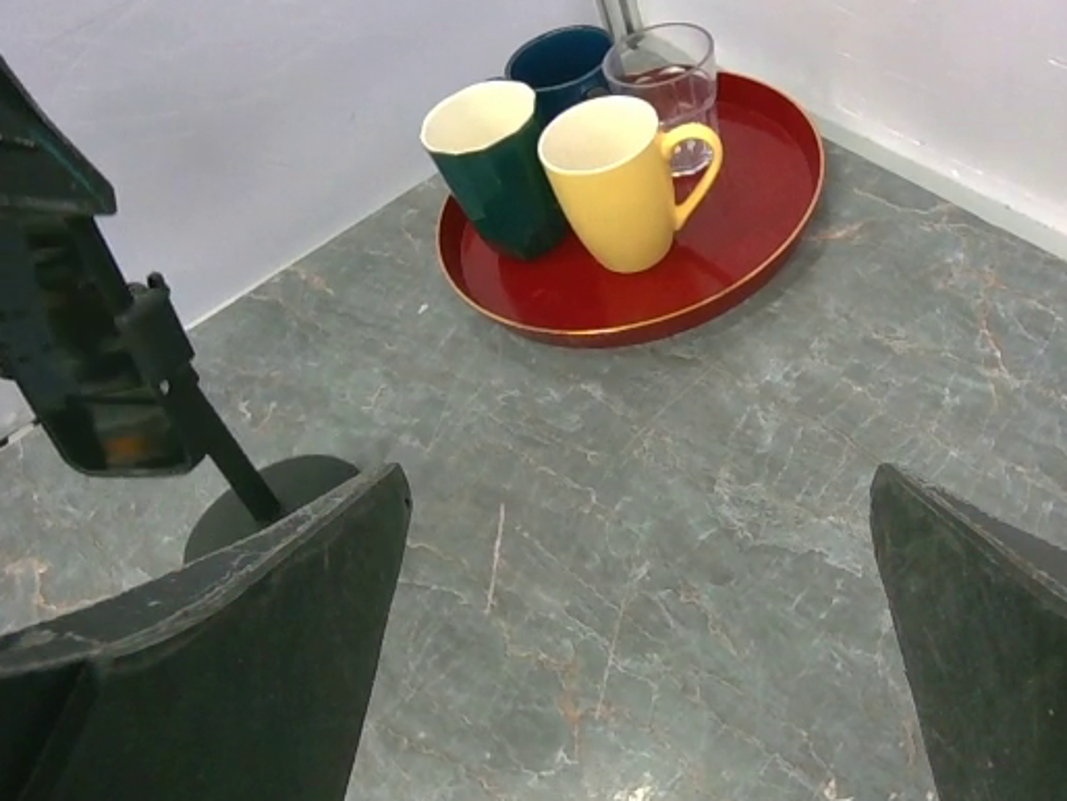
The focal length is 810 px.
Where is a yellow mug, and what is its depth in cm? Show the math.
Location: (605, 154)
Opposite edges: (548, 125), (688, 217)
Apparent span = sqrt((688 - 548)^2 + (217 - 125)^2) = 168 px
True span ≈ 11.4 cm
Distance from the camera = focal length * true span / apparent span = 810 * 11.4 / 168 = 55.0 cm
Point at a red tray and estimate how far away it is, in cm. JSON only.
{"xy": [563, 299], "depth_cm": 58.6}
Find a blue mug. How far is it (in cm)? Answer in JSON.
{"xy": [559, 61], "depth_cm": 65.7}
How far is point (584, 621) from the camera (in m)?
0.43
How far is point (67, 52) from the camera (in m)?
0.59
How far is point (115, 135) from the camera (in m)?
0.64
